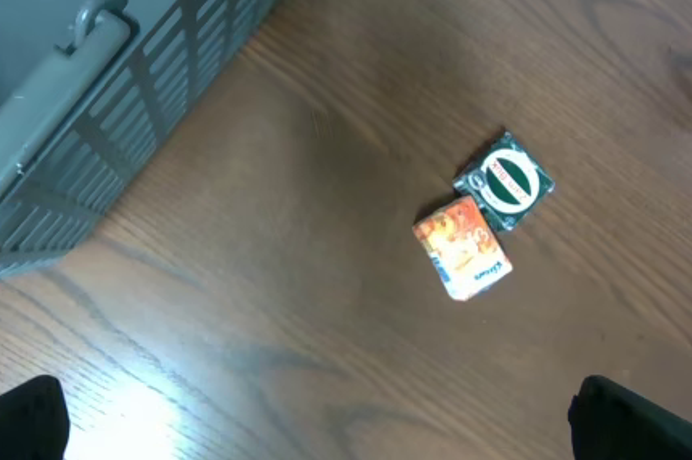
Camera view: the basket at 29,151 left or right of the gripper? Left
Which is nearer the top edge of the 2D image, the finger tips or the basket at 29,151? The basket at 29,151
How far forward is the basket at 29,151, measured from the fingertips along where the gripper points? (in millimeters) 89 mm
